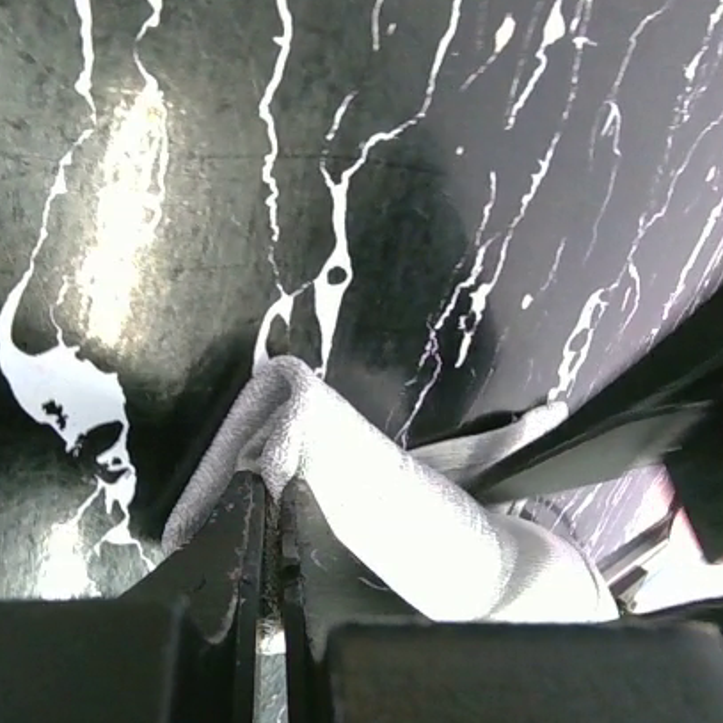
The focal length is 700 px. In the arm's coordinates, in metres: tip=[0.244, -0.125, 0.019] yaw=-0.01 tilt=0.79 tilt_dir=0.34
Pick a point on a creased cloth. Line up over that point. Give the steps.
Creased cloth: at (464, 562)
Spot straight below the gripper: (238, 459)
Offset right in the image ≈ 0.061 m
Offset up in the image ≈ -0.055 m
Image right, in the arm's axes = (cos(yaw), sin(yaw)) = (cos(-0.01), sin(-0.01)) = (1.000, -0.010)
Image up, in the arm's axes = (-sin(yaw), cos(yaw)) = (0.010, 1.000)
Move = offset right × image right + offset up × image up = 0.061 × (1.000, -0.010) + (-0.055) × (0.010, 1.000) = (0.060, -0.056) m
Target = tip + move = (0.244, -0.125) + (0.060, -0.056) = (0.304, -0.181) m
Length of the move = √(0.060² + (-0.056)²) = 0.082 m
Already lined up (within 0.02 m)? 0.082 ≥ 0.02, so no
